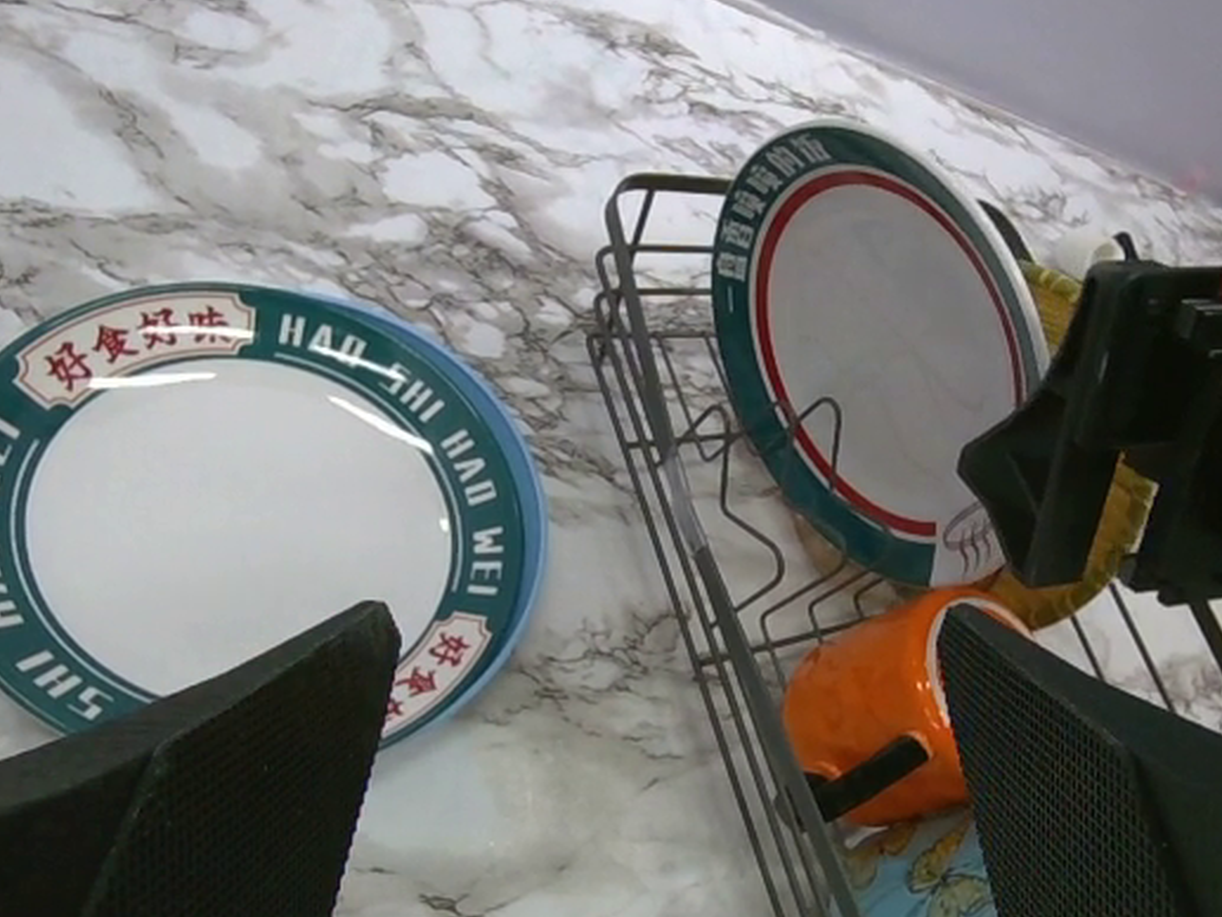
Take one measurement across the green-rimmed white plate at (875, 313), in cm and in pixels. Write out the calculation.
Real size ≈ 17.3 cm
Edge pixels: (827, 537), (913, 156)
Apparent size = sqrt((913 - 827)^2 + (537 - 156)^2) = 391 px
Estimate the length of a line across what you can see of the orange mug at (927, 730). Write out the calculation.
Real size ≈ 7.8 cm
Edge pixels: (877, 618), (960, 803)
Apparent size = sqrt((960 - 877)^2 + (803 - 618)^2) = 203 px
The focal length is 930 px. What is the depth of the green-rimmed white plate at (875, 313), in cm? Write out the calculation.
Depth = focal length * real size / apparent size = 930 * 17.3 / 391 = 41.1 cm
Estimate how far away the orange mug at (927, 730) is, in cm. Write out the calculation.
Depth = focal length * real size / apparent size = 930 * 7.8 / 203 = 35.7 cm
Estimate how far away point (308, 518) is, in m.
0.366
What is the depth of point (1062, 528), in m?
0.270
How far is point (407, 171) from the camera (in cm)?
47.8
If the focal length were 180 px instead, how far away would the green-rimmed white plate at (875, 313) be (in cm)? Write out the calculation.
Depth = focal length * real size / apparent size = 180 * 17.3 / 391 = 8.0 cm
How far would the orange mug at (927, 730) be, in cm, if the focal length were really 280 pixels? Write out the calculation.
Depth = focal length * real size / apparent size = 280 * 7.8 / 203 = 10.8 cm
